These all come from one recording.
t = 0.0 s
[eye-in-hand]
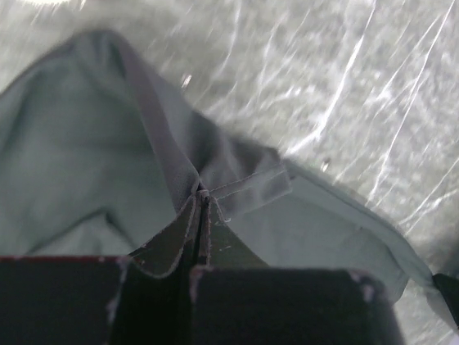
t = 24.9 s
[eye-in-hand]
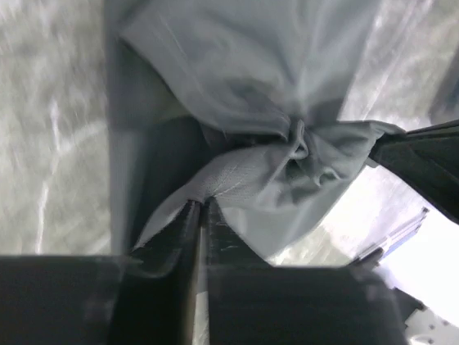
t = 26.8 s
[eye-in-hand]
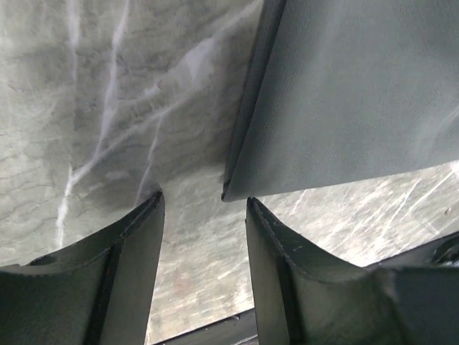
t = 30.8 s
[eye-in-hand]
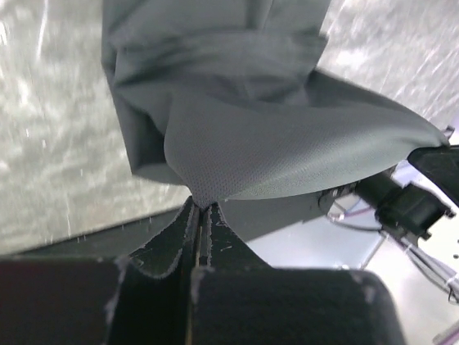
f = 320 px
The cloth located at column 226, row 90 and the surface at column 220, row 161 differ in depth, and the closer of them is the surface at column 220, row 161.
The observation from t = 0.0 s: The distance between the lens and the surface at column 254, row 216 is 32.9 cm.
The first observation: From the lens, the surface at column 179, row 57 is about 23.3 cm away.
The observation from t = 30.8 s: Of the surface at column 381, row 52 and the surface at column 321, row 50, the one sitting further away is the surface at column 381, row 52.
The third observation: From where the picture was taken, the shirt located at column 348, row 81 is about 13.8 cm away.
